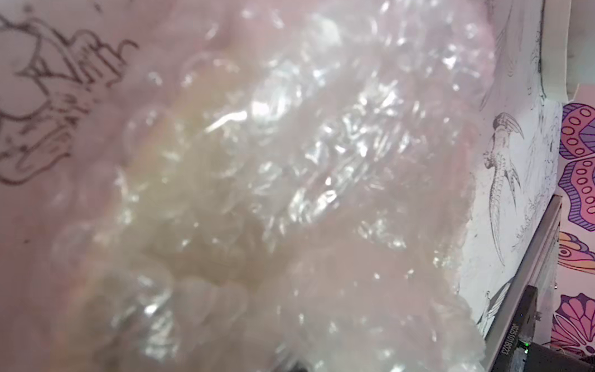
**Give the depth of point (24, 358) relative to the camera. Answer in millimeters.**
The camera is separated from point (24, 358) by 65 mm.

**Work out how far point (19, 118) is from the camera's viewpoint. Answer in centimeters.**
From the viewpoint of this photo, point (19, 118) is 6.0 cm away.

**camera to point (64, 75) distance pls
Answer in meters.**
Point (64, 75) sits 0.063 m from the camera.

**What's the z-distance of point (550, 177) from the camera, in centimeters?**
The distance between the lens and point (550, 177) is 48.6 cm.

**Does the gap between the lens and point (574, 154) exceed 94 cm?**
nope

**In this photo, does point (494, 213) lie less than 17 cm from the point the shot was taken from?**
nope

